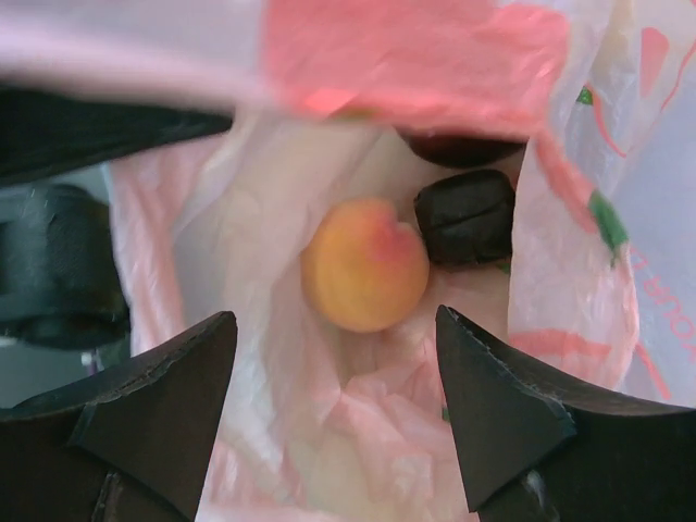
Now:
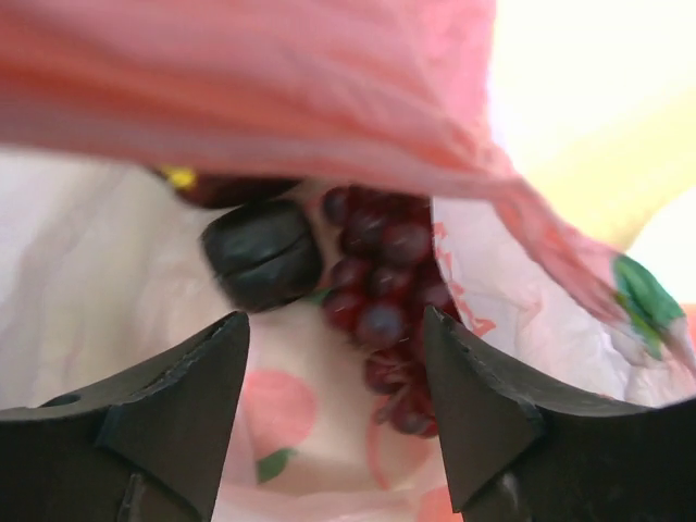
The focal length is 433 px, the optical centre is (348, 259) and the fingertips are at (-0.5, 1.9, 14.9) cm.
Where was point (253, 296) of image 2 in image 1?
[454, 249]
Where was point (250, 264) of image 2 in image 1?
[454, 221]
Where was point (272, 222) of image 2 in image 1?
[477, 187]
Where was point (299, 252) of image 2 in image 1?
[497, 215]
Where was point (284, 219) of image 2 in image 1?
[488, 185]
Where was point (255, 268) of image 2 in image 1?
[458, 224]
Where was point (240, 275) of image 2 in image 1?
[446, 229]
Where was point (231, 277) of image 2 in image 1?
[438, 230]
